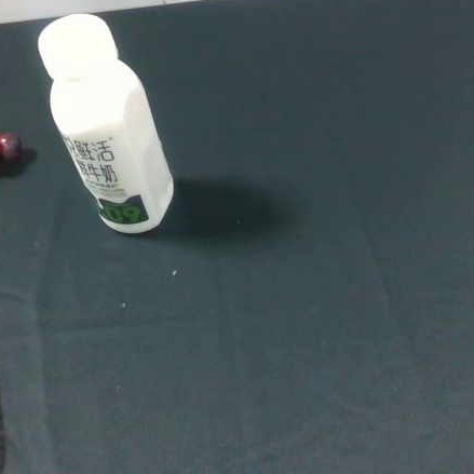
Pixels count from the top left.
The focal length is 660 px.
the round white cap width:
4.0 cm
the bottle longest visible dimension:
15.4 cm
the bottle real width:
5.6 cm
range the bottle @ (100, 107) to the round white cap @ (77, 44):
3.7 cm
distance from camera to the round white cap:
37.2 cm
